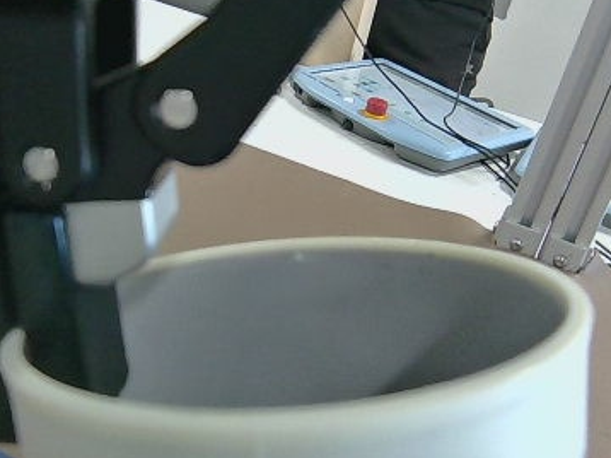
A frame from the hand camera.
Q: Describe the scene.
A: A black gripper is at the rim of a large, round white container seen close up. Behind it are a brown and white surface, a light blue control panel with a red button, and a metal frame post. Some thin black cables run around the panel.
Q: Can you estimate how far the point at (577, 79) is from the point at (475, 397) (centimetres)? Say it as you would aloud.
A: fifty centimetres
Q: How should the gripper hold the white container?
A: Grip its rim gently and keep it upright so it doesn't slip or tip.
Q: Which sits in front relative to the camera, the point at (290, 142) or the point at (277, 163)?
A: the point at (277, 163)
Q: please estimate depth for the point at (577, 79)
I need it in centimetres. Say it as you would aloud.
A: fifty-four centimetres
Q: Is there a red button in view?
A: Yes, on the blue panel.
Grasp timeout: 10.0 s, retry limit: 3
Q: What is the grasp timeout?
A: The grasp timeout is 10.0 s.
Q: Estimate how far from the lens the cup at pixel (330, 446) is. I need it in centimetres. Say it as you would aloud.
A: eight centimetres
